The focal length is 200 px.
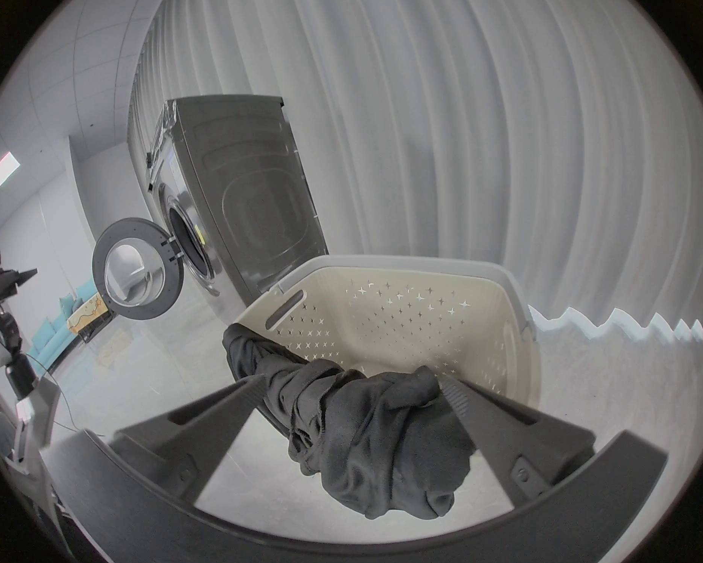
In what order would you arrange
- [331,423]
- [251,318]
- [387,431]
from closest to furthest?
[387,431]
[331,423]
[251,318]

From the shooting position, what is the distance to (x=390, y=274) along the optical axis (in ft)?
1.18

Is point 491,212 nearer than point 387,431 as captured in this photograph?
No

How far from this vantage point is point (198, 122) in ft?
1.06

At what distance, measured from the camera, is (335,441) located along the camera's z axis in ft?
0.45

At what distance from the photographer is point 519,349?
0.521 ft

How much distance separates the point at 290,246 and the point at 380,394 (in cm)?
59.1

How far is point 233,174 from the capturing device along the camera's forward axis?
0.44 m

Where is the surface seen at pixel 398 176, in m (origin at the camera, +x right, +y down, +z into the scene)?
(0.148, -0.329, 0.563)

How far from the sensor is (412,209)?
601 millimetres

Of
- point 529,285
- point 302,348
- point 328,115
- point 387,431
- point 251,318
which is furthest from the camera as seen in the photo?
point 328,115

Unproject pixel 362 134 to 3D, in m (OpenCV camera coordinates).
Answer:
(0.032, -0.432, 0.494)

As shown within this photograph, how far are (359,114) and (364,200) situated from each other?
0.873 feet

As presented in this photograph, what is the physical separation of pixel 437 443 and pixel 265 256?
0.60 meters

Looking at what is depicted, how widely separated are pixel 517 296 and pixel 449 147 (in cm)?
41.4

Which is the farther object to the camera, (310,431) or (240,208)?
(240,208)

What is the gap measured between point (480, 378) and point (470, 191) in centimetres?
44.9

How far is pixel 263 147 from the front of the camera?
50.2 centimetres

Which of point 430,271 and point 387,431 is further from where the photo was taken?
point 430,271

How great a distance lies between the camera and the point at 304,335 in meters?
0.42

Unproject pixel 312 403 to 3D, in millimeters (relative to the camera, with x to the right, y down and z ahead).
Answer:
(-38, 120, 173)

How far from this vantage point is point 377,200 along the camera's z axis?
0.60 meters

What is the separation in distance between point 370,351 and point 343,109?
69.6cm
